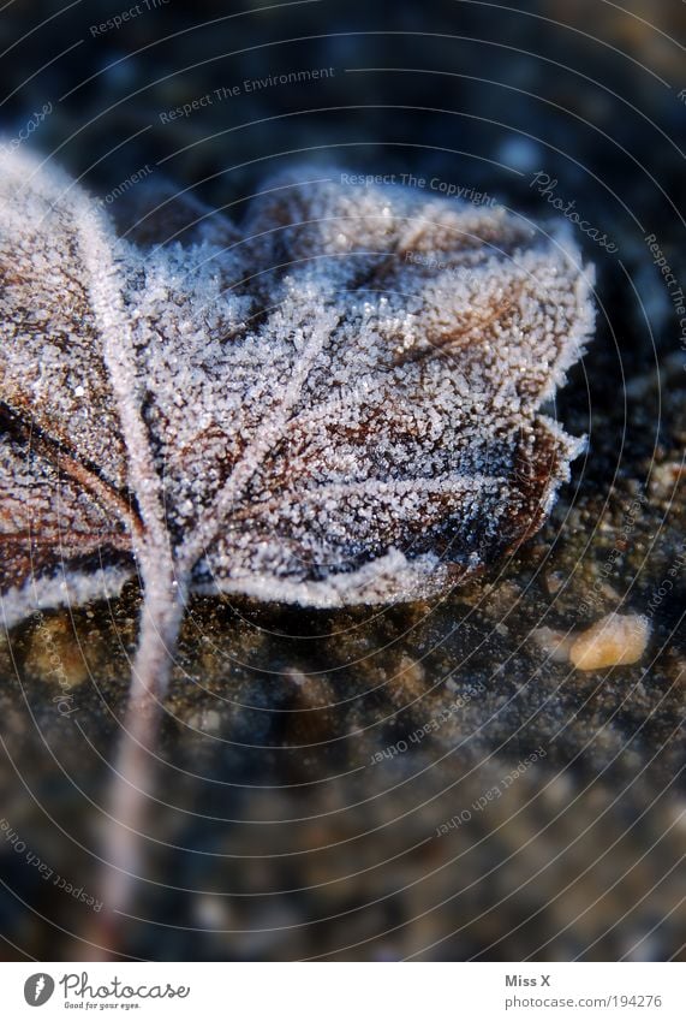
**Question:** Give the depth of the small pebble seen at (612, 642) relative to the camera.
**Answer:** 0.08 m

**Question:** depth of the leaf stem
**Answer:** 0.08 m

